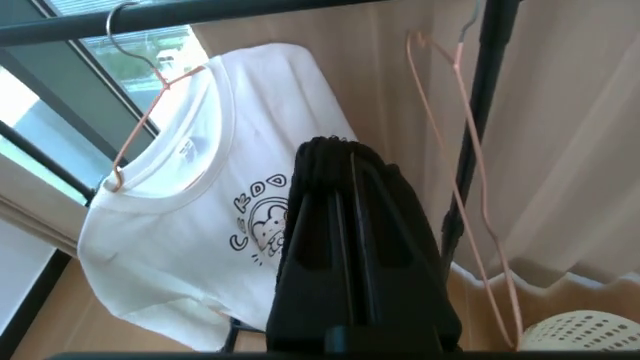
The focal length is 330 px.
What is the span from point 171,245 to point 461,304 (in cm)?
110.4

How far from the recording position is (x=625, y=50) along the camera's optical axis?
44.1 centimetres

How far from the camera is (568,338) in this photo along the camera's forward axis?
971 millimetres

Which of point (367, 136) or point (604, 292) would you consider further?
point (604, 292)

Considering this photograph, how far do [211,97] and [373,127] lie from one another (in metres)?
0.397

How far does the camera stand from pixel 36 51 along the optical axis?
0.821 metres

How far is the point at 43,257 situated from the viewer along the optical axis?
1.700m

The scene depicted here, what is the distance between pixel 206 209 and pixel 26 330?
1773 millimetres

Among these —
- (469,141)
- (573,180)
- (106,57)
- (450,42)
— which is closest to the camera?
(469,141)

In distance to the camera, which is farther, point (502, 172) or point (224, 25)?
point (502, 172)

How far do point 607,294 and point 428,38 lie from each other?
1231mm

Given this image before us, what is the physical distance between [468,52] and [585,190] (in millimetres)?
469

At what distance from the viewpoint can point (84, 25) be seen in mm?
313

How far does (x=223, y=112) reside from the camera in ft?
1.442

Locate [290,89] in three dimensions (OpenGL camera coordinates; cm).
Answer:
(-4.0, 13.9, -50.3)

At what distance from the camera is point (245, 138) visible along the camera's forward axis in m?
0.486

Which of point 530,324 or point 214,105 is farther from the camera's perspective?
point 530,324

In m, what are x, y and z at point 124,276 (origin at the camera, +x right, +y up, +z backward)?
(-0.253, -0.127, -0.427)

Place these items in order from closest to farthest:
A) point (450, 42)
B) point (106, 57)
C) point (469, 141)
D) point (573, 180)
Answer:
point (469, 141) < point (450, 42) < point (573, 180) < point (106, 57)

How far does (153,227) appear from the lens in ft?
1.421

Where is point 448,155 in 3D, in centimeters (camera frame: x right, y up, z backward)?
(27.5, 5.1, -67.9)

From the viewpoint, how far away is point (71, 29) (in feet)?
1.040

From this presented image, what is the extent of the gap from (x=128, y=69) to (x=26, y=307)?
1467 millimetres
